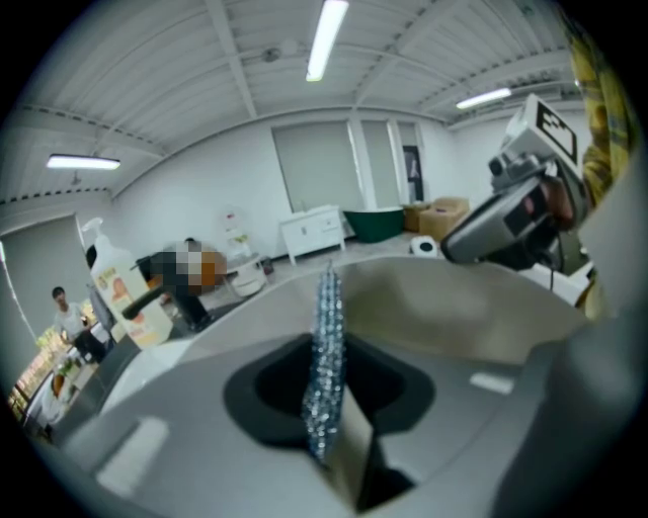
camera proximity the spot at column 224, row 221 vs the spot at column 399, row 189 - the spot at column 224, row 221
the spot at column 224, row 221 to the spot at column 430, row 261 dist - 3.05 m
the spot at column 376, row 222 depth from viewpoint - 2.55 m
